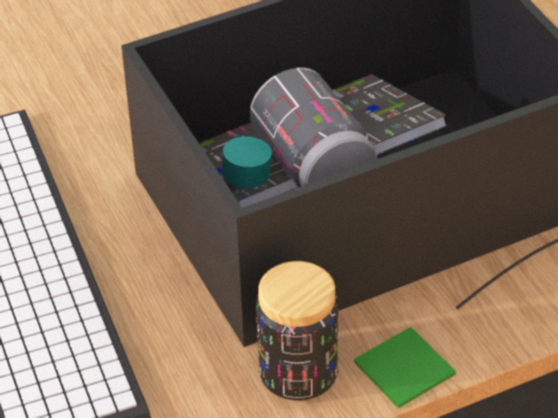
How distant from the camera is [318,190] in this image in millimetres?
1454

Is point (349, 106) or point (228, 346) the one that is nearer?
point (228, 346)

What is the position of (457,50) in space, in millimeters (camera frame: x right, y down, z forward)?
(191, -170, 1797)

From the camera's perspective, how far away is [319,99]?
153.5 cm

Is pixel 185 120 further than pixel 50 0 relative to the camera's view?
No

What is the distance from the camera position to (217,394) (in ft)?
4.957

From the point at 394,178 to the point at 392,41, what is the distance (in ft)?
0.972

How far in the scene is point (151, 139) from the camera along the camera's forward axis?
5.281 feet

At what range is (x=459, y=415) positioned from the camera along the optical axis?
2492 mm

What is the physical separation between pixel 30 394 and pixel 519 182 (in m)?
0.492

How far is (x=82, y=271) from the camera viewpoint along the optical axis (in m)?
1.603

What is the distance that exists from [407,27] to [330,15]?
102 mm

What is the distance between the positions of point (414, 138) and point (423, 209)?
0.080 m

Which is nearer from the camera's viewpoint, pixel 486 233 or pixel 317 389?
pixel 317 389

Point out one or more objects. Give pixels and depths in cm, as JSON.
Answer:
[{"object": "tile", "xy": [404, 367], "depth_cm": 152.2}, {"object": "cylinder", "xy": [246, 162], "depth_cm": 152.1}]

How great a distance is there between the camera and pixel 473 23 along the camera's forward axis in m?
1.740

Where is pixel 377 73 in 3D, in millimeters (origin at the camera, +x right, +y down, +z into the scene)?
(103, -143, 1767)

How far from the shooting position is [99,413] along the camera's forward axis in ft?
4.847
